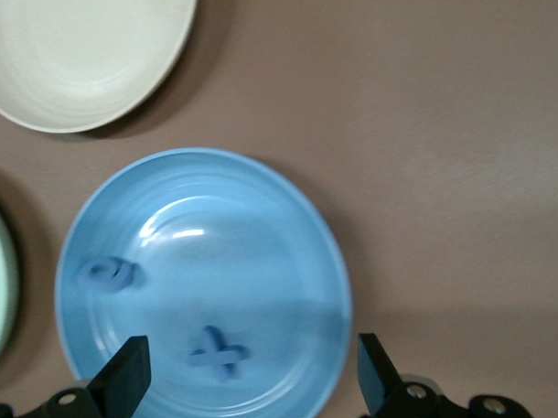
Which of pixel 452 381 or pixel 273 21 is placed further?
pixel 273 21

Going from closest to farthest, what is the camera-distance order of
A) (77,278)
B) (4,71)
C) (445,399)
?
(445,399)
(77,278)
(4,71)

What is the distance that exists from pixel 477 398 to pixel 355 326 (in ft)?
0.43

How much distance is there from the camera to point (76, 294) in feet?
0.81

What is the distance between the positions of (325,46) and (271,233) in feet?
0.42

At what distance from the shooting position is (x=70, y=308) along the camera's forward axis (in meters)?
0.25

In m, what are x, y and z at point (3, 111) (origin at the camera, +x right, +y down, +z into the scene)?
(-0.202, -0.072, 0.256)

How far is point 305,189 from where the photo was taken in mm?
237

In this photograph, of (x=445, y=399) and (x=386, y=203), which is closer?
(x=445, y=399)

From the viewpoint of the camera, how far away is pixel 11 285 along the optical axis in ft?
0.86

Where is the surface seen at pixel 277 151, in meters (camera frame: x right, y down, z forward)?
(-0.001, -0.039, 0.240)

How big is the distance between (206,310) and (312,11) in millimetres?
216

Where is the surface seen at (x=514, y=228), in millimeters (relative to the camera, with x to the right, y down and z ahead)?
(141, 11, 211)

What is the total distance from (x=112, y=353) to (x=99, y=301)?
3.9 cm

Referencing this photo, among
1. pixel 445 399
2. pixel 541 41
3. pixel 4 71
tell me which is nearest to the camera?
pixel 445 399

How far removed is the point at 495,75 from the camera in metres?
0.21

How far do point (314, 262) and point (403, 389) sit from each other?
0.393 feet

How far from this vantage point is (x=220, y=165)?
8.87 inches

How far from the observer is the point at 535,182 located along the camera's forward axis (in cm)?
20.9

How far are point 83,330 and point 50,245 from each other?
77 mm

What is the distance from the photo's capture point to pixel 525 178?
210 mm

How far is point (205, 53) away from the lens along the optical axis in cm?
25.2
